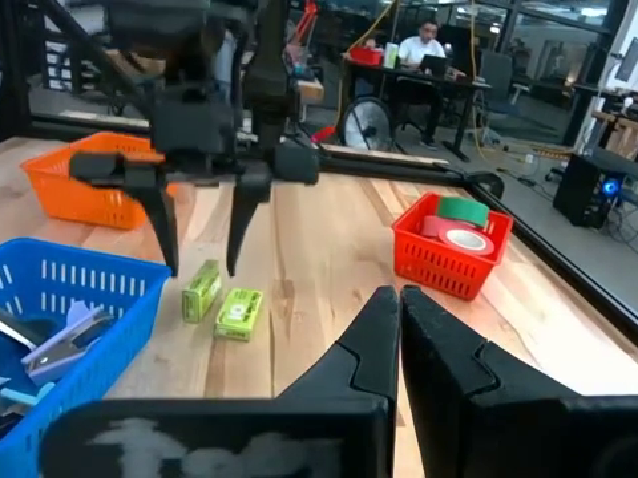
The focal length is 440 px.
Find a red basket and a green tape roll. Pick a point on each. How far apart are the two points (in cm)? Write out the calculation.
Red basket: at (452, 271), depth ≈ 45.2 cm
Green tape roll: at (464, 210), depth ≈ 52.6 cm
Offset in the image plane ≈ 7.5 cm
Depth offset = 52.6 - 45.2 = 7.4 cm
Straight-line distance = √(offset in the image plane² + depth offset²) = √(7.5² + 7.4²) = 10.5 cm
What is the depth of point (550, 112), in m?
4.02
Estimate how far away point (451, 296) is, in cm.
46.6
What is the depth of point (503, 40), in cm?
359.5
